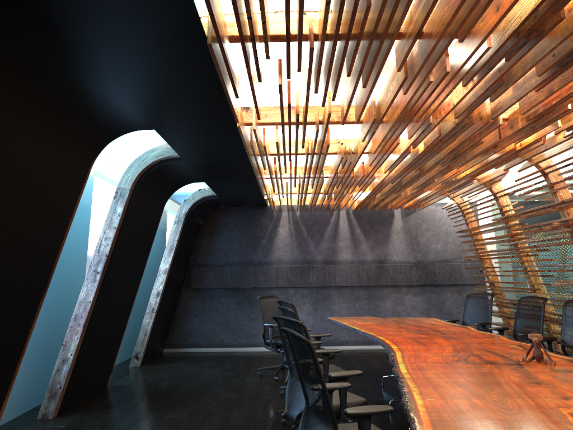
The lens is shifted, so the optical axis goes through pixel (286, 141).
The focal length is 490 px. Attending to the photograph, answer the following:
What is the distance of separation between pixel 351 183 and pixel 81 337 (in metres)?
4.31

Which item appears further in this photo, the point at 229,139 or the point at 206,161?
the point at 206,161

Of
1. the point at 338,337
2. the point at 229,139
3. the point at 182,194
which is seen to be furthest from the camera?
the point at 182,194

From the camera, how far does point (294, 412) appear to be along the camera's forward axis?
3.94 m

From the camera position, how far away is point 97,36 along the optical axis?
10.2 feet

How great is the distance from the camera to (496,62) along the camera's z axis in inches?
129

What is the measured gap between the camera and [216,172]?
7.22 meters

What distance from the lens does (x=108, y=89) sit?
3.99 m

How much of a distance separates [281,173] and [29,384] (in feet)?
13.5

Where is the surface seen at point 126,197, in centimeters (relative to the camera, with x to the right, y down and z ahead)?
(-205, 72, 629)

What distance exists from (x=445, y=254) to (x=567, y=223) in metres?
5.26

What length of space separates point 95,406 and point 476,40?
6140 millimetres

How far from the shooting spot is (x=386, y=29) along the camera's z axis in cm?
278

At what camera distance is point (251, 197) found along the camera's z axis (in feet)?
31.9

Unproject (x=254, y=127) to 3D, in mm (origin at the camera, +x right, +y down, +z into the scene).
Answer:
(-307, -128, 4676)

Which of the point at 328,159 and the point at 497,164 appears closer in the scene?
the point at 497,164

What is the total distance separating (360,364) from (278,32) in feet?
23.9

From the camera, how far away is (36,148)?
399 cm

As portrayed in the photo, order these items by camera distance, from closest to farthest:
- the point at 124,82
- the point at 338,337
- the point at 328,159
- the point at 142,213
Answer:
1. the point at 124,82
2. the point at 142,213
3. the point at 328,159
4. the point at 338,337

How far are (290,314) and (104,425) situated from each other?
7.80ft

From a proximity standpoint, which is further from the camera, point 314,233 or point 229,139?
point 314,233

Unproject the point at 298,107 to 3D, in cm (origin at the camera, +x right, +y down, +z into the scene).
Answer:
(10, -30, 427)

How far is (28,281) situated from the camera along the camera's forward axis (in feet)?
14.3
